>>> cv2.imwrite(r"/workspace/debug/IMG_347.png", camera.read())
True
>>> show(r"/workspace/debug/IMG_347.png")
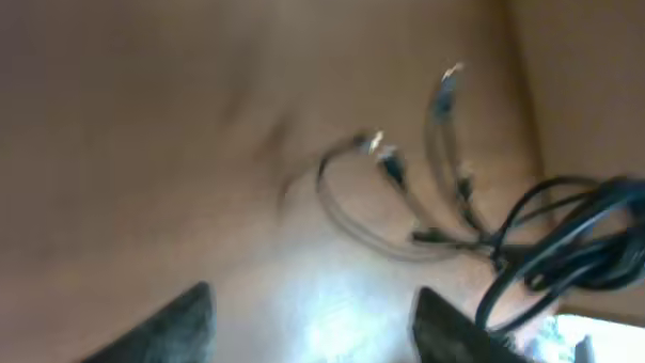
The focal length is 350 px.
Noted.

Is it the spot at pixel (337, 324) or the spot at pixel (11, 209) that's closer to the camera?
The spot at pixel (11, 209), by the look of it.
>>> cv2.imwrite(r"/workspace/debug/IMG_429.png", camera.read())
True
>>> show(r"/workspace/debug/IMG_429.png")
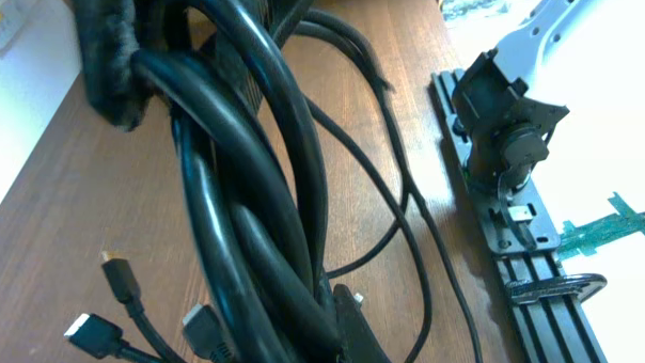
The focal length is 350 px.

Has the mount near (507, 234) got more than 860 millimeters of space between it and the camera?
no
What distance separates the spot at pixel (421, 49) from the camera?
The camera is 603 millimeters from the spot at pixel (421, 49).
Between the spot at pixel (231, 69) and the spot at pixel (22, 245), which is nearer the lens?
The spot at pixel (231, 69), I think.
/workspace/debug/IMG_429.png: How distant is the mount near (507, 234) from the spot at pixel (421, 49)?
About 374 millimeters apart.
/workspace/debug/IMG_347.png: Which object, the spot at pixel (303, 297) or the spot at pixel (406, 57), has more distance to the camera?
I think the spot at pixel (406, 57).
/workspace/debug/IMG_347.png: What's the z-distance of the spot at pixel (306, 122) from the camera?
I'd estimate 385 millimeters.
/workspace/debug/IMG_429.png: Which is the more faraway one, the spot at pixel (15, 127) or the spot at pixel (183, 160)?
It would be the spot at pixel (15, 127).
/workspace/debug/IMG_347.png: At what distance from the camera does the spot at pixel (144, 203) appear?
The spot at pixel (144, 203) sits about 275 millimeters away.
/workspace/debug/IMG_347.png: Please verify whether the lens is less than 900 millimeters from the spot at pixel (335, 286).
yes
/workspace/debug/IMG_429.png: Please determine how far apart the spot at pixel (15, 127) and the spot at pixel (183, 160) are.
About 782 millimeters.
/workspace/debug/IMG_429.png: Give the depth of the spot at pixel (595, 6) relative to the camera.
I'd say 241 millimeters.
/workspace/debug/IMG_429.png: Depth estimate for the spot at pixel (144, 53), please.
I'd say 69 millimeters.
